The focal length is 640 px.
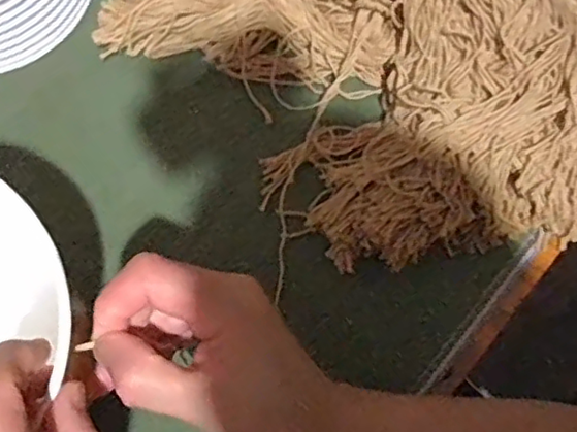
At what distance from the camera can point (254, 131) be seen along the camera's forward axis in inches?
17.03

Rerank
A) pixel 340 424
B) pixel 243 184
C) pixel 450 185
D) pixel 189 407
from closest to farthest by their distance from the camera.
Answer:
pixel 189 407
pixel 340 424
pixel 450 185
pixel 243 184

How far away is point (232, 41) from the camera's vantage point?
43.3 cm

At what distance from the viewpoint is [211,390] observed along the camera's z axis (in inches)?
10.32

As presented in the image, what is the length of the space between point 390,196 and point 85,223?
192 mm

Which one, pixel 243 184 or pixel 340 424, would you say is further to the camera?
pixel 243 184

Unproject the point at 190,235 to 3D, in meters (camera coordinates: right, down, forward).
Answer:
(-0.064, 0.013, 0.414)

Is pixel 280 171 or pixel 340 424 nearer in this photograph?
pixel 340 424

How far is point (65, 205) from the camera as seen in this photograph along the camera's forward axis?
0.411 meters

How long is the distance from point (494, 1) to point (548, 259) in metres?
0.165

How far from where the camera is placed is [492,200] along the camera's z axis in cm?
39.6

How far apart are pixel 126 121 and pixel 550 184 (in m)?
0.277

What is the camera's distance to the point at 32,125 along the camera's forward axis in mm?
438

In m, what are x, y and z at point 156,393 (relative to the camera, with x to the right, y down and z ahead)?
(-0.053, 0.071, 0.254)

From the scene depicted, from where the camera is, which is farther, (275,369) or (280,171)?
(280,171)

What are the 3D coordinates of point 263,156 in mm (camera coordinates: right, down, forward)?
(-17, -39, 430)

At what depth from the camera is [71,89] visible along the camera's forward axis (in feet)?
1.487

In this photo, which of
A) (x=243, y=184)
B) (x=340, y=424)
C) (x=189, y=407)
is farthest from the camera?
(x=243, y=184)

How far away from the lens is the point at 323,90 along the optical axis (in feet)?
1.450

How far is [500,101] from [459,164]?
0.044m

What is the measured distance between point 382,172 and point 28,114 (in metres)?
0.244

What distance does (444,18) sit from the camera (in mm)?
400

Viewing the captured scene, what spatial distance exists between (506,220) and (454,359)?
93mm
